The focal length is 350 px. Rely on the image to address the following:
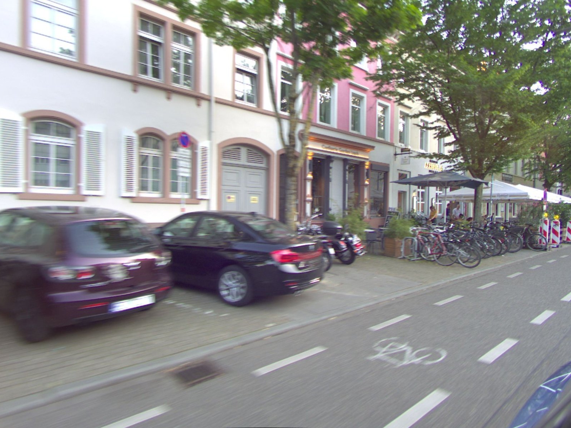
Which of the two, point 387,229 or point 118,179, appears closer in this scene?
point 118,179

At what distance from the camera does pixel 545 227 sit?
15301 mm

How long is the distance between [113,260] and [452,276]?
7631 millimetres

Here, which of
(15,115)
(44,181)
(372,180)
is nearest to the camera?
(15,115)

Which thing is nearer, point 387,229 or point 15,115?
point 15,115

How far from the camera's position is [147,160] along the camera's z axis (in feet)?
35.1

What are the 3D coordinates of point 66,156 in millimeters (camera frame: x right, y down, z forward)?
(-5979, -1504, 9349)

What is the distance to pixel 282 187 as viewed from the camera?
14.0m

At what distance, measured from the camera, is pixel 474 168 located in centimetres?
1542

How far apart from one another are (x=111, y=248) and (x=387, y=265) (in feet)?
23.8

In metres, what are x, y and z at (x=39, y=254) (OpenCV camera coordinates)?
(-2.80, 0.45, 3.89)

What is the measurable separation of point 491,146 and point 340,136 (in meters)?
6.11

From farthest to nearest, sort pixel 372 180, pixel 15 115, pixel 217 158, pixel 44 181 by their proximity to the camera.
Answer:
pixel 372 180 → pixel 217 158 → pixel 44 181 → pixel 15 115

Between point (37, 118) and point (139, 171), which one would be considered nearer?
point (37, 118)

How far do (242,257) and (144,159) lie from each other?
22.7 ft

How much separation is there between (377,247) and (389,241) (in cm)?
202

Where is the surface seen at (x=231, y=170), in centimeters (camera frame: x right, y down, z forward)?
(-192, -147, 1242)

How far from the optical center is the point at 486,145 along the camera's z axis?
15.6 meters

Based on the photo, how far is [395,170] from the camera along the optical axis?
19384 mm

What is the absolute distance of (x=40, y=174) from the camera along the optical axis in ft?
29.0

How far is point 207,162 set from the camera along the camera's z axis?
11.4 meters

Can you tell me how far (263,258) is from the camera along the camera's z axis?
5462 millimetres

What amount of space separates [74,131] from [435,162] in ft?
66.1
